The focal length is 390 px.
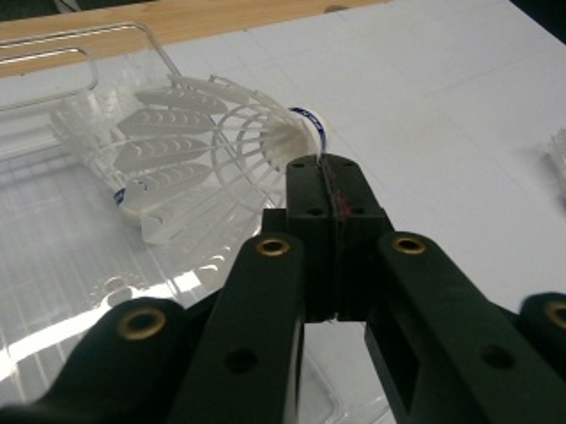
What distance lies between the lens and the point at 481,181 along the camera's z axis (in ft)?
1.079

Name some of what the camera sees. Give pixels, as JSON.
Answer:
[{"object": "skirt", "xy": [190, 154]}]

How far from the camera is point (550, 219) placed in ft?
1.043

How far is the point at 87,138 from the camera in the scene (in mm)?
227

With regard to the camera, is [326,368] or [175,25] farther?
[175,25]

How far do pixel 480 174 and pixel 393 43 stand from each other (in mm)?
186

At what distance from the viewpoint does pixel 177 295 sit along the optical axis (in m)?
0.230

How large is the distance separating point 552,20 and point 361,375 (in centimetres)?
58.8

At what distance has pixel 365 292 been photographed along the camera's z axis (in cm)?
8.9

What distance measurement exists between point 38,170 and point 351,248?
25.1cm

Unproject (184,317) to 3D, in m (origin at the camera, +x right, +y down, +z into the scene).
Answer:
(-0.016, 0.018, 0.065)

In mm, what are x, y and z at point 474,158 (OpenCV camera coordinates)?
(176, -49, 343)

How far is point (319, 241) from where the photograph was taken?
89 mm

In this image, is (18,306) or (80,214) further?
(80,214)

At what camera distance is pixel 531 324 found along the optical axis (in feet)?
0.194

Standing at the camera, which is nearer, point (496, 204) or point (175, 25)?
point (496, 204)

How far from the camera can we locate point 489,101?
1.301 feet
